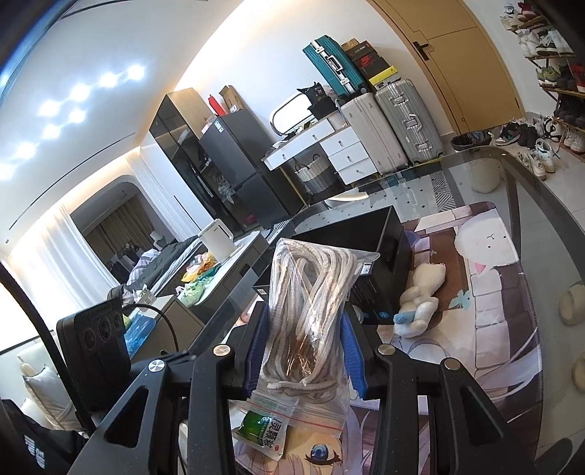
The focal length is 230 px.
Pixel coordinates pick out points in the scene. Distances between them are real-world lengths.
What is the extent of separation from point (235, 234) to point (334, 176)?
5.986 ft

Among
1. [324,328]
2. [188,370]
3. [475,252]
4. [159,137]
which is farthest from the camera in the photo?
[159,137]

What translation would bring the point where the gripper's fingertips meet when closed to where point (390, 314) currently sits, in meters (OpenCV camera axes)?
(0.084, 0.023, 0.073)

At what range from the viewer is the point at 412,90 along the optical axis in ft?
3.958

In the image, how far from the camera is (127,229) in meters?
3.874

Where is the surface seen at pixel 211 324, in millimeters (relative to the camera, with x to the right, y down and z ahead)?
(-211, 162, 466)

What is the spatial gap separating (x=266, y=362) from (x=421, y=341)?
0.147 meters

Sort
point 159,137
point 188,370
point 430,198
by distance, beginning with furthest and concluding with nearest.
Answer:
point 159,137 → point 430,198 → point 188,370

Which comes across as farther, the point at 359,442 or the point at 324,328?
the point at 359,442

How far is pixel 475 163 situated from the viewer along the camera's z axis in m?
0.362

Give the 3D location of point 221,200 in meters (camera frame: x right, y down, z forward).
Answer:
(-1.143, -0.739, 2.929)

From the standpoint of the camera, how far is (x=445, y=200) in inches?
12.92

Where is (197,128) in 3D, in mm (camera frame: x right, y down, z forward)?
(-1333, -1575, 2269)

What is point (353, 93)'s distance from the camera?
147.4 cm

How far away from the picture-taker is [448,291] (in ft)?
0.644

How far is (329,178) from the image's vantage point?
214.9 centimetres

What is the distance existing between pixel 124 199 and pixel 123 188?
0.398 meters

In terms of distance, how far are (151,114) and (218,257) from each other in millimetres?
2869

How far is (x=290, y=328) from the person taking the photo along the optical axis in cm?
11.3

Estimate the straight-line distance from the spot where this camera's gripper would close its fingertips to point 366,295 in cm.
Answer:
9.2

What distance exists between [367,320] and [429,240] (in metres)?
0.147

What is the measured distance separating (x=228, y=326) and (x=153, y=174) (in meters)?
3.934

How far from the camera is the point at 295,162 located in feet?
7.985

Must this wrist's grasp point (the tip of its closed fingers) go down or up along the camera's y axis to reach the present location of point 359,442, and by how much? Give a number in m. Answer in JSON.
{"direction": "down", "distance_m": 0.115}

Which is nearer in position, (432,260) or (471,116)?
(432,260)

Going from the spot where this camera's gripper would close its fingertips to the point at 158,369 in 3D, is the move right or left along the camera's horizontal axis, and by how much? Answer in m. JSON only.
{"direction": "left", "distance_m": 0.053}

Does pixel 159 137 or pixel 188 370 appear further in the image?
pixel 159 137
